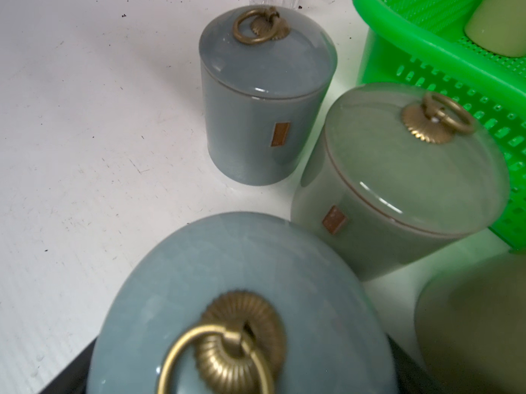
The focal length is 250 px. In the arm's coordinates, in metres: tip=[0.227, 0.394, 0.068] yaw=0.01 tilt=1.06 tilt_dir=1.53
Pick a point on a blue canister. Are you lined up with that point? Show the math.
Blue canister: pixel (230, 291)
Going straight down, the gripper lands at: (241, 326)
Error right in the picture ≈ -0.007 m
Error up in the picture ≈ 0.003 m
Picture right, in the arm's axes = (cos(yaw), sin(yaw)) = (cos(0.01), sin(0.01)) = (1.000, 0.010)
Picture up, in the arm's axes = (-sin(yaw), cos(yaw)) = (-0.010, 1.000)
Move = error right × picture right + error up × picture up = -0.007 × (1.000, 0.010) + 0.003 × (-0.010, 1.000) = (-0.007, 0.003) m
New position = tip + move = (0.227, 0.394) + (-0.007, 0.003) = (0.220, 0.397) m
Length of the move = √((-0.007)² + 0.003²) = 0.008 m
Lined up (within 0.02 m)? 0.008 < 0.02, so yes
